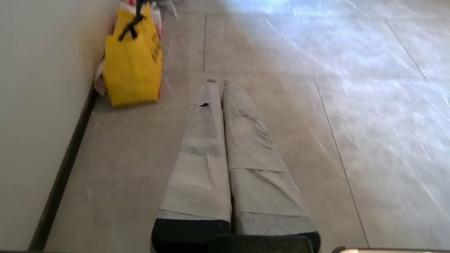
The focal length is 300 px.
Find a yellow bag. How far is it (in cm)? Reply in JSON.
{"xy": [133, 51], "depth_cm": 86.1}
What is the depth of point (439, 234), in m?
0.738
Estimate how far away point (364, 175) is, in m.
0.848
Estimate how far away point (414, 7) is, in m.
1.476
